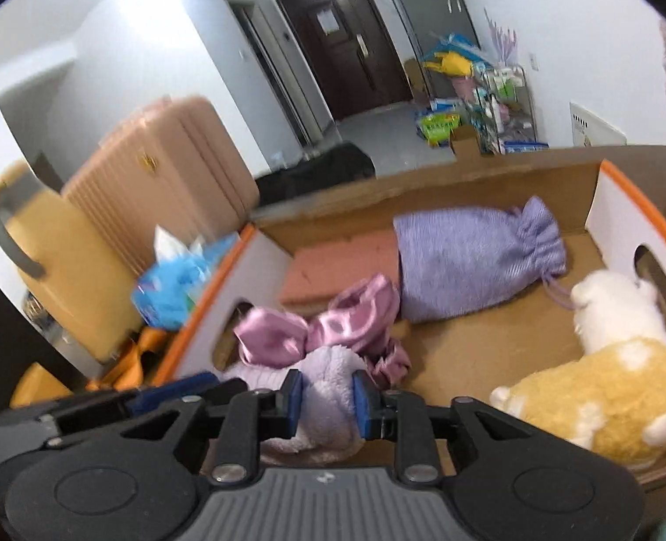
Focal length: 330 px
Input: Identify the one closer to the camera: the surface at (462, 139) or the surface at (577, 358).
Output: The surface at (577, 358)
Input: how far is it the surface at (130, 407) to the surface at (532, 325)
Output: 10.0 inches
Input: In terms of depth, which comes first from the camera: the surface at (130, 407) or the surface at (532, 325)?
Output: The surface at (130, 407)
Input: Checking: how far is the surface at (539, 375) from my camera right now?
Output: 4.9 inches
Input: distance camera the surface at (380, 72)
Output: 148.5 inches
